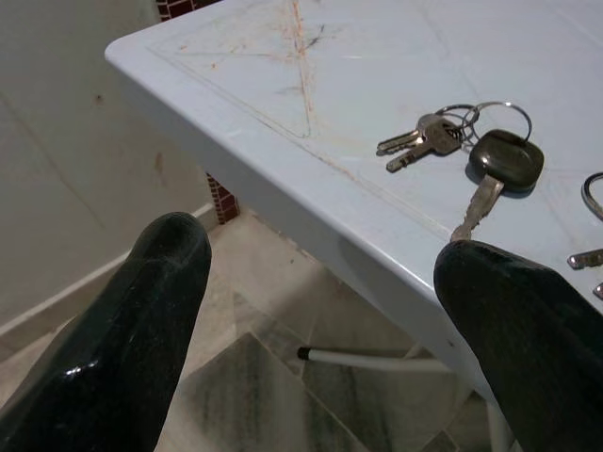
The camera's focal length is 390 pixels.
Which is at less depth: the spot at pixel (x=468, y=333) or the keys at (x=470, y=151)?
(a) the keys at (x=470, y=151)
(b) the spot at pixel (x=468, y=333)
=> b
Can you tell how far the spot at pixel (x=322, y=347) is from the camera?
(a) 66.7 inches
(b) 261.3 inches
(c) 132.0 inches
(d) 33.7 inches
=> d
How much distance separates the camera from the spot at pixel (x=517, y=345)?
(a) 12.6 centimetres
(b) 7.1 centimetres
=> b
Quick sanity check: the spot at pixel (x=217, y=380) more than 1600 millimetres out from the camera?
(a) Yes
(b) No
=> b
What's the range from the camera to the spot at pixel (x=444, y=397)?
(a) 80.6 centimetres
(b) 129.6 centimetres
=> a
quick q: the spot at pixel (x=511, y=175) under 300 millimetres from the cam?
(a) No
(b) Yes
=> b
